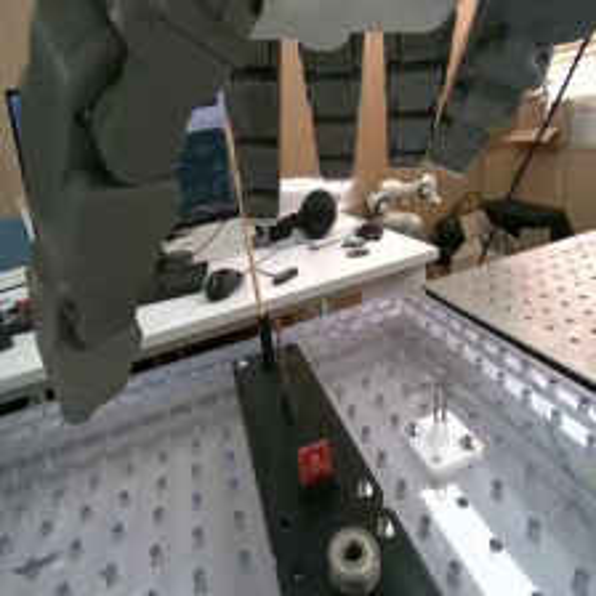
How much is the distance from the white bracket at [443, 448] to the black plate at [296, 413], in mm? Roughly is fine.
About 108mm
Can the hand, opened 90mm, get around the white bracket at [443, 448]?
Yep
How far back from the lens is the white bracket at [443, 448], in mm? Roughly is fine.
About 234mm
Which of the black plate at [296, 413] and the round metal fitting at [355, 557] is the camera farther from?
The black plate
